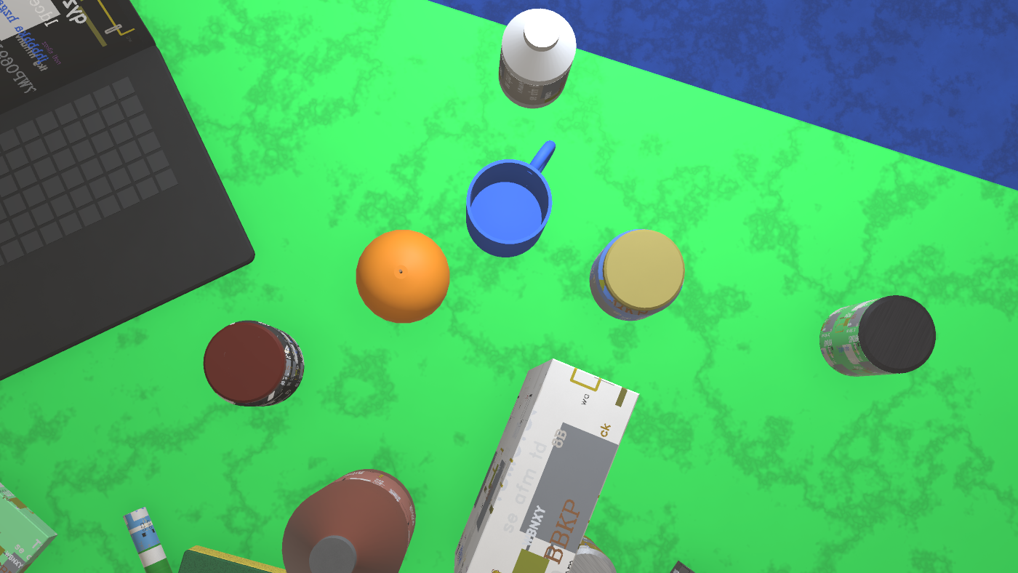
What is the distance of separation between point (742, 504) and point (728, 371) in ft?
0.403

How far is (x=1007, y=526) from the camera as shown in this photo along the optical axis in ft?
3.760

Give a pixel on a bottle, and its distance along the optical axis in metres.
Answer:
[536,57], 1.047 metres

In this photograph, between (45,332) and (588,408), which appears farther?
(45,332)

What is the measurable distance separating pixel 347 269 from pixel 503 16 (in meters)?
1.023

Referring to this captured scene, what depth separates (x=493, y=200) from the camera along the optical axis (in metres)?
1.152

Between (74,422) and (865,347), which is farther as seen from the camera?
(74,422)

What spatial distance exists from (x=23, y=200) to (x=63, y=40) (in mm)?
150

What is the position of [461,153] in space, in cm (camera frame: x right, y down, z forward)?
(-4.5, -12.4, 115.9)

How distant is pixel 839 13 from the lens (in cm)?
208.3

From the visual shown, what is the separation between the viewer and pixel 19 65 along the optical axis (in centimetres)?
110.0

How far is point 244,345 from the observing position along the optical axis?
1020mm

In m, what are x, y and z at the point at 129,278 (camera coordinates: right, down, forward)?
(-0.345, -0.007, 1.124)

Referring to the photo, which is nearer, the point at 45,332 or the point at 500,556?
the point at 500,556

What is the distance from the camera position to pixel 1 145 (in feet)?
3.708

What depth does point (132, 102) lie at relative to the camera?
1139 mm

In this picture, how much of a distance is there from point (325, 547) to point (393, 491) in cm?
19.6

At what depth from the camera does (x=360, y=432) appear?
1131 millimetres
